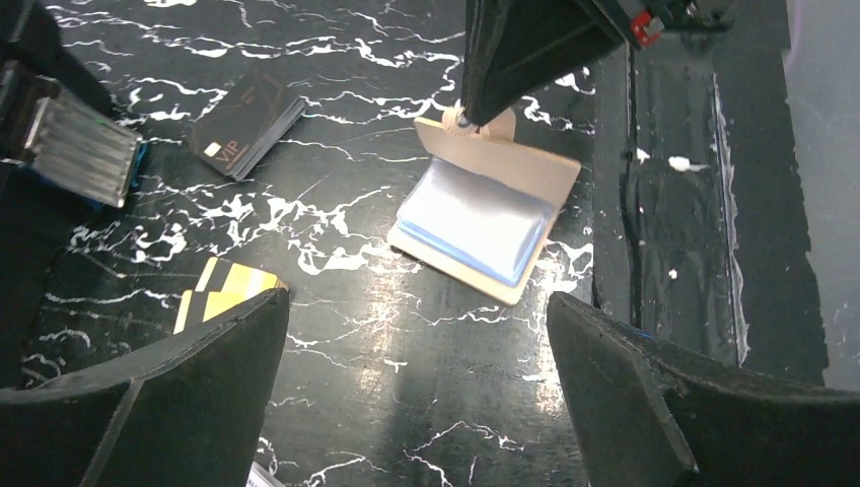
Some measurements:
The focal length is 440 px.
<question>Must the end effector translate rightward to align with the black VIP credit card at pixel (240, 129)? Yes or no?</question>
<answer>no</answer>
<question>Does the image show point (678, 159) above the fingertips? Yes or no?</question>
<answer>yes</answer>
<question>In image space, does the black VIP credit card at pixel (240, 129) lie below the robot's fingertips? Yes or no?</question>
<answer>no</answer>
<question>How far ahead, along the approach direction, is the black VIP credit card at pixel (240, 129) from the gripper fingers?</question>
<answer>about 8.4 inches</answer>
